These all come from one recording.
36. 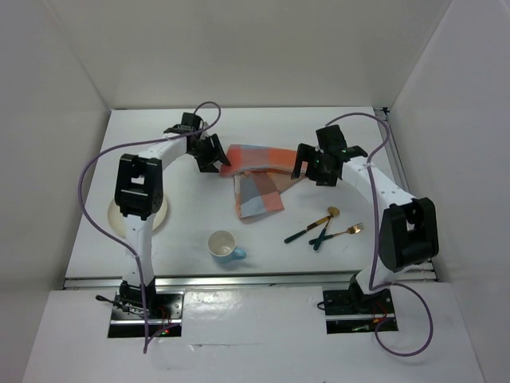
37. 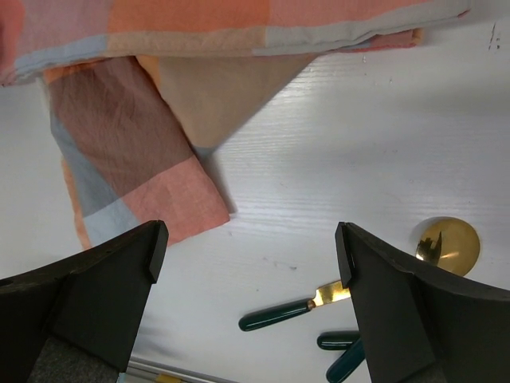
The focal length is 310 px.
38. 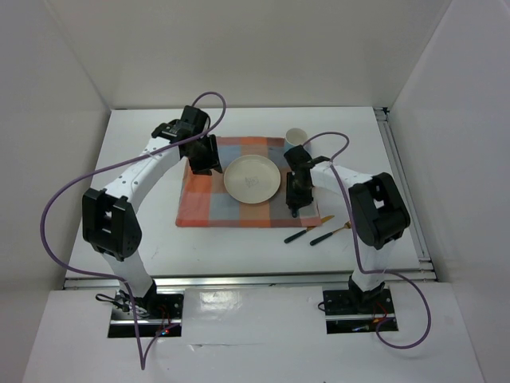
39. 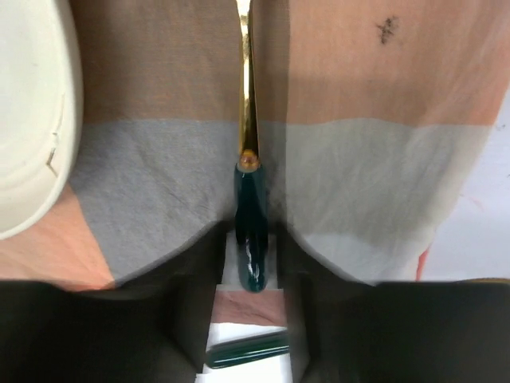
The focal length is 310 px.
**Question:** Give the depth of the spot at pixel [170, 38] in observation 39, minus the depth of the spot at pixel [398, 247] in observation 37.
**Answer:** -137 mm.

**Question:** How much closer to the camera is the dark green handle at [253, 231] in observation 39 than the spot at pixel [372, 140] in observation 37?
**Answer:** 84 mm.

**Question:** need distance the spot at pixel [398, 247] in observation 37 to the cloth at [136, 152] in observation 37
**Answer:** 217 mm.

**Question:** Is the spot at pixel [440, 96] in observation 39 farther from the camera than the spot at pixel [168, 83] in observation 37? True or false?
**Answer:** False.

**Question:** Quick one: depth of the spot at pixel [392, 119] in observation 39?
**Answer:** 111 mm.

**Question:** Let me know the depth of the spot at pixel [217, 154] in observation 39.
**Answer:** 127 mm.

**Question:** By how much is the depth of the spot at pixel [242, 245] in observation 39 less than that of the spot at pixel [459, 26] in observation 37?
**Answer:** 41 mm.

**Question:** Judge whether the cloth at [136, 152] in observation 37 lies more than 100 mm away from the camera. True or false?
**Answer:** True.

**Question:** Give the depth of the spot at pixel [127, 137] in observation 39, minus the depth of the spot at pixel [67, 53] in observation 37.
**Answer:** -86 mm.

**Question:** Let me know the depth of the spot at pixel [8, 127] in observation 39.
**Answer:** 127 mm.

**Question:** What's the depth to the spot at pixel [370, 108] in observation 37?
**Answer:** 208 mm.

